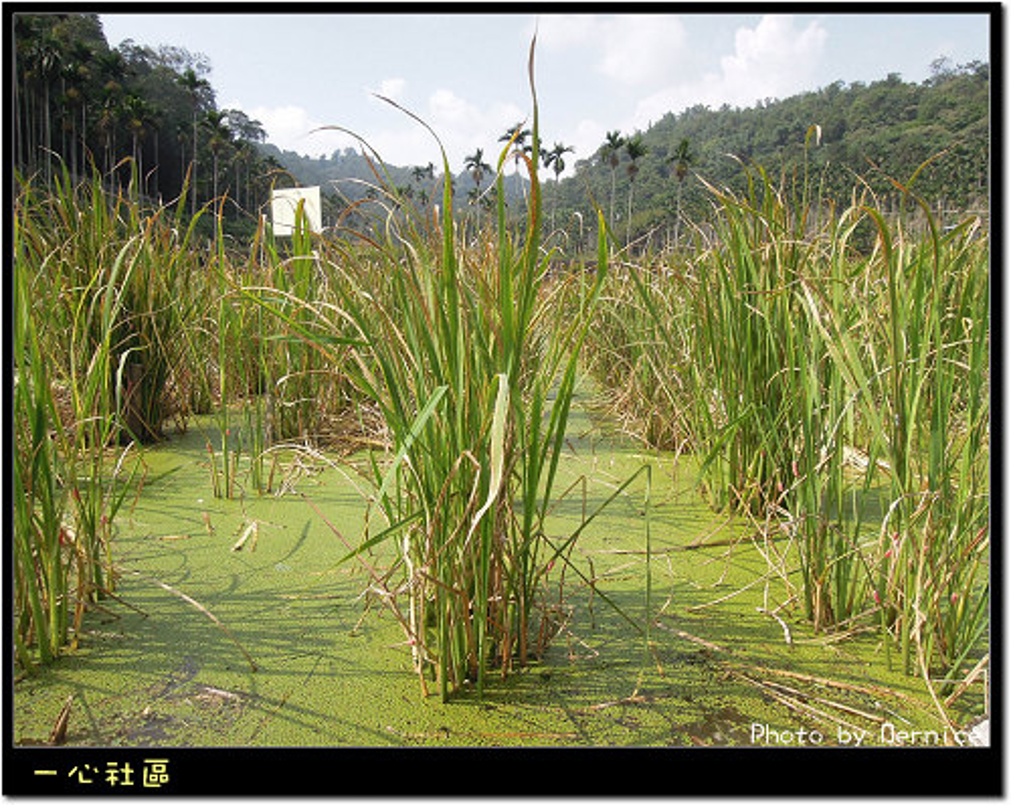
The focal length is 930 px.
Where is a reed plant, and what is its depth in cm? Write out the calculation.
Position in the image: (460, 419)
Endpoints: (478, 686), (532, 49)
Apparent size = √((532 - 478)² + (686 - 49)²) = 639 px
Physical size ≈ 165.0 cm
Distance from the camera = focal length · physical size / apparent size = 930 · 165.0 / 639 = 240.1 cm
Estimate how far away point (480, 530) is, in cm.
237.3
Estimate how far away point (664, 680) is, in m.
2.461
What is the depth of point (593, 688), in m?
2.425
